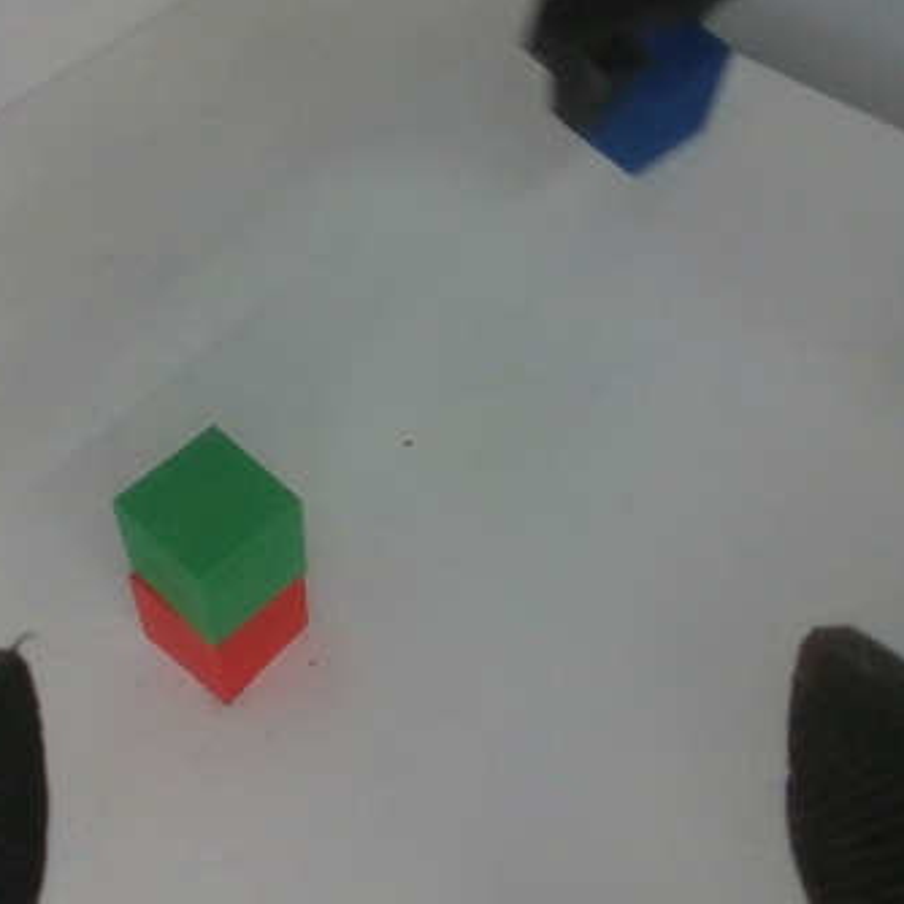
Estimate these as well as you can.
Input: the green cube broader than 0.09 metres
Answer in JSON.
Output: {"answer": false}
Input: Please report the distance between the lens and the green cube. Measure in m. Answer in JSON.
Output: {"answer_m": 0.445}
